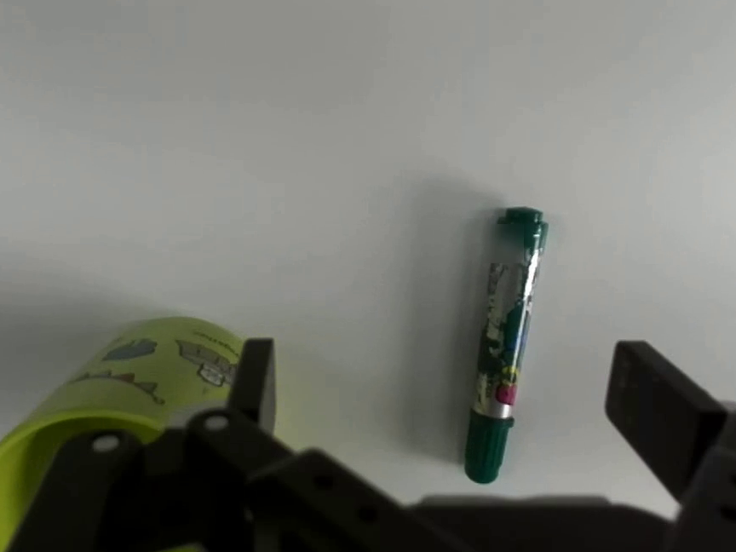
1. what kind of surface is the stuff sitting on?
It's a plain, smooth white or light grey surface.
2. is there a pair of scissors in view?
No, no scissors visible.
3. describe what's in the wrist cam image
A green-capped marker and a yellow-green cup with printed drawings lie on a pale surface, with dark gripper parts in the foreground.
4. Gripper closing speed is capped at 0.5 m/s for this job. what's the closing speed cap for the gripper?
The gripper closing speed is capped at 0.5 m/s.
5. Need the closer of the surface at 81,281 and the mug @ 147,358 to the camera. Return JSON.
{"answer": "mug @ 147,358"}
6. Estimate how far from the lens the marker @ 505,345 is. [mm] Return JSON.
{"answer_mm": 259}
